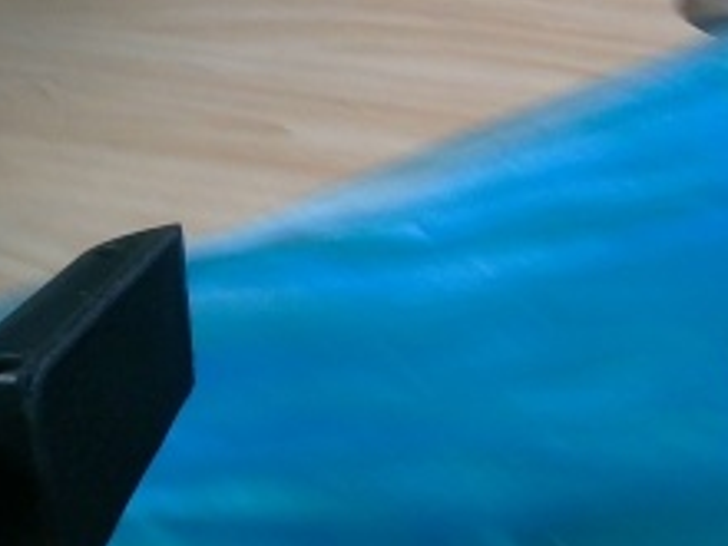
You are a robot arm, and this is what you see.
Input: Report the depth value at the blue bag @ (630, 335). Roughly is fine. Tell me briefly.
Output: The blue bag @ (630, 335) sits about 165 millimetres away.
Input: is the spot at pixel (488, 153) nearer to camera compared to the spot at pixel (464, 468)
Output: No
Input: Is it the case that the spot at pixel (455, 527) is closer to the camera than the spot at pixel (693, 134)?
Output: Yes
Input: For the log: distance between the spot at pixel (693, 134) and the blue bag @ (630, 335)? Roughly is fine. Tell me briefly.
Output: About 79 millimetres, straight-line.
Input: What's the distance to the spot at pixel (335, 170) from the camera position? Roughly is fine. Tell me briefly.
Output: I'd estimate 216 millimetres.
